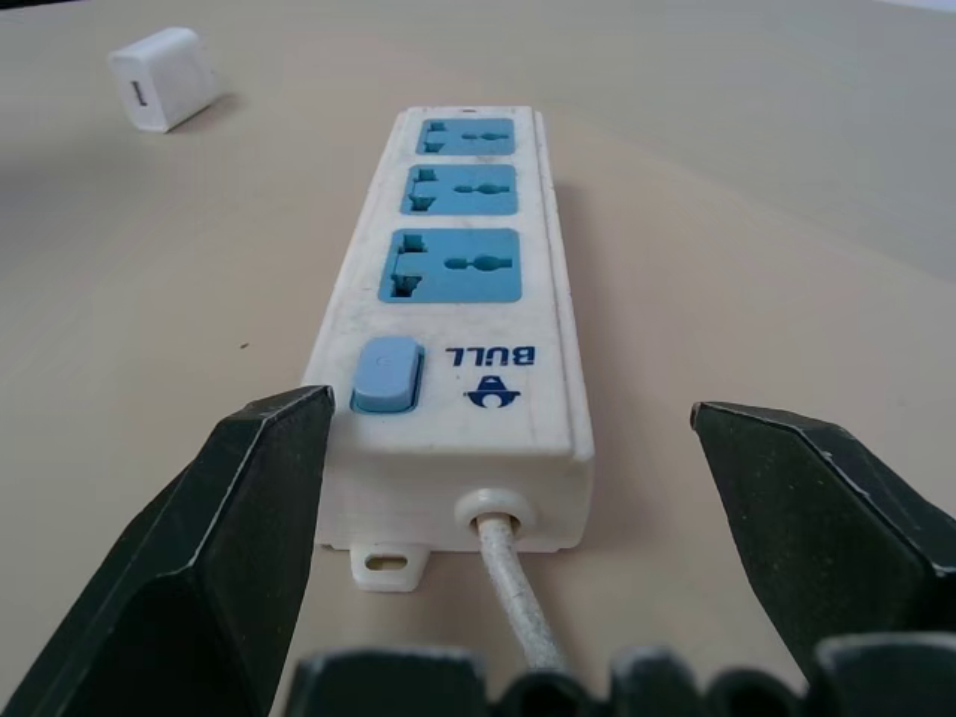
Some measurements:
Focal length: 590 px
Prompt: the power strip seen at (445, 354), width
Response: 5.4 centimeters

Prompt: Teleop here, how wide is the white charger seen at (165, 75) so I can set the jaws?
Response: 4.4 centimeters

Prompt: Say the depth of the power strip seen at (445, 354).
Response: 11.7 centimeters

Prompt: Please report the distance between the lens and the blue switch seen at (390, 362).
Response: 11.0 centimeters

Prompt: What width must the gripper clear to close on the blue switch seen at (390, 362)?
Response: 1.1 centimeters

